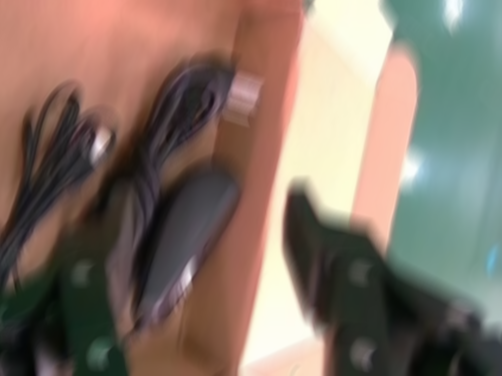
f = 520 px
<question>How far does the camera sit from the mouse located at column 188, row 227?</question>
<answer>27.7cm</answer>
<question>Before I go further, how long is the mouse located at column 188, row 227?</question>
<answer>9.6cm</answer>
